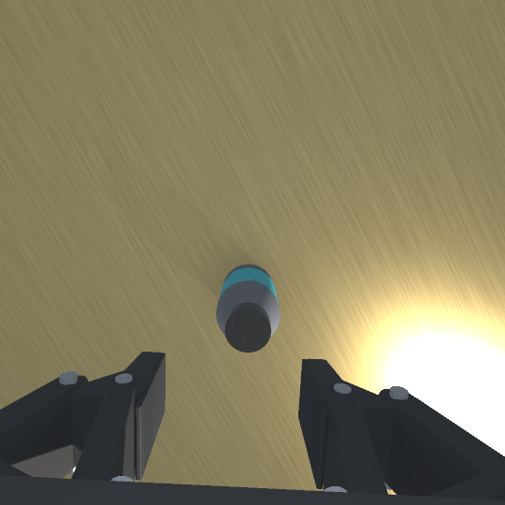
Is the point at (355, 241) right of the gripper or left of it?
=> Pretty sure it's right.
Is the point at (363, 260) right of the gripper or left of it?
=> Pretty sure it's right.
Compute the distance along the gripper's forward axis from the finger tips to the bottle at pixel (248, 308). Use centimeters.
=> Roughly 11.4 cm ahead of the tips.
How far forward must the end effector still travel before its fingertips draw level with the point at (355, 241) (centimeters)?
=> 20.9 cm or so.
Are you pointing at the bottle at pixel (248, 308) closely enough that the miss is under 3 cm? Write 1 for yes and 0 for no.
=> 1
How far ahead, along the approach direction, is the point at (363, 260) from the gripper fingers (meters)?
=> The point at (363, 260): 0.209 m.
